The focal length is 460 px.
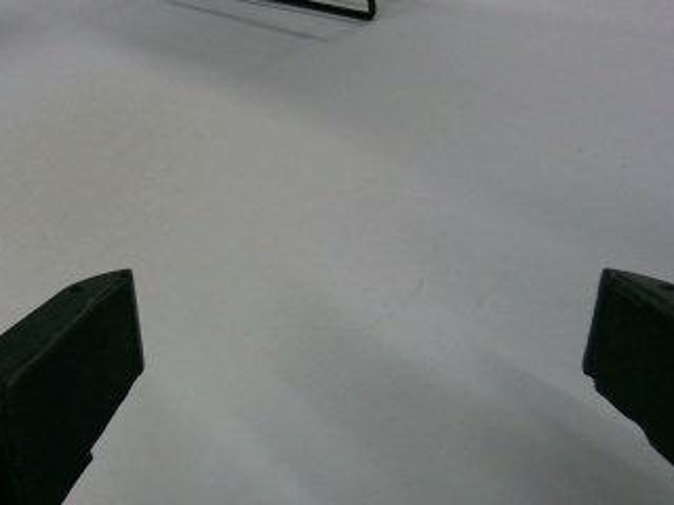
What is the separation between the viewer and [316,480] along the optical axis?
0.379ft

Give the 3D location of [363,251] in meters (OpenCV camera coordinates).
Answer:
(0.009, 0.000, 0.160)

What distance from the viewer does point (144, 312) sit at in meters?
0.162

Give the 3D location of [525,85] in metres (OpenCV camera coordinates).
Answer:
(0.080, -0.071, 0.197)

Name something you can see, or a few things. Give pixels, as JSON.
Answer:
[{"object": "wire rack", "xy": [321, 7]}]

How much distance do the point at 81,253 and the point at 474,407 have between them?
0.163 meters

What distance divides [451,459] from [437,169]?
0.105 metres

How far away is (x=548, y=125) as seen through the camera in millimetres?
180

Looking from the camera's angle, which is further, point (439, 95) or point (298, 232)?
point (439, 95)

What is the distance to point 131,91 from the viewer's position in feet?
0.865

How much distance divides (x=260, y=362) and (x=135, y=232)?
88 millimetres

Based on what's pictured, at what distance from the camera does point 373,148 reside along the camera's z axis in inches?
7.53

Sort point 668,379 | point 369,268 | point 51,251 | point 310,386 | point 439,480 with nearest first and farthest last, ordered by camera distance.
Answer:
point 668,379
point 439,480
point 310,386
point 369,268
point 51,251

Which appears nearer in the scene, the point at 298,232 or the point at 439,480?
the point at 439,480

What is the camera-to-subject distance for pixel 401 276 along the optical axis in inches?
5.93

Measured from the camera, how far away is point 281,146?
0.205m

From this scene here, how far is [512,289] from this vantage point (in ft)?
0.460

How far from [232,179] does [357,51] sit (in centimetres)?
10.2
